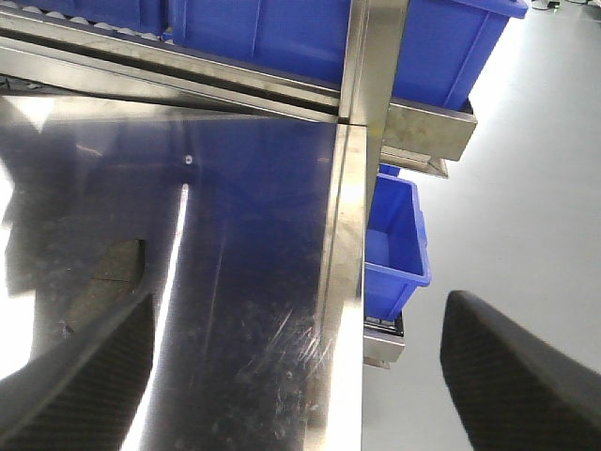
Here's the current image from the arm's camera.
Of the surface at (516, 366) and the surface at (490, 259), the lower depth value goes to the surface at (516, 366).
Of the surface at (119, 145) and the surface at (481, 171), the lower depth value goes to the surface at (119, 145).
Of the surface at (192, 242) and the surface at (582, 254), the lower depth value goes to the surface at (192, 242).
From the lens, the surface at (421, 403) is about 1.14 metres away.
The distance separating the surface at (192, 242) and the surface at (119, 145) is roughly 0.20 metres.
